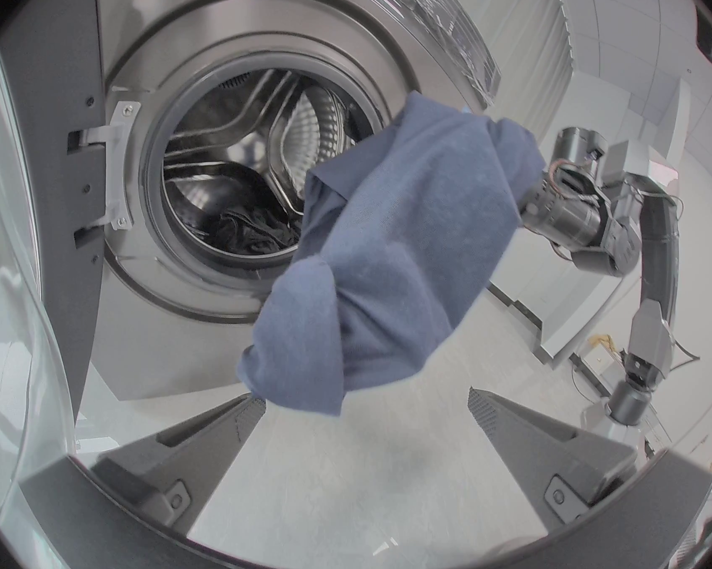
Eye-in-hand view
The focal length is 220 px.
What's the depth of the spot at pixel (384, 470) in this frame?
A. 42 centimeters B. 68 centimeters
A
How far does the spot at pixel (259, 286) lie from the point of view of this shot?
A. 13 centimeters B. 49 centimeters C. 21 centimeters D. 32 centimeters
D
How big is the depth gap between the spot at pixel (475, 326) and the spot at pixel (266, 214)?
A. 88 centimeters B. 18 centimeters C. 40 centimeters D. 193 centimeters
A
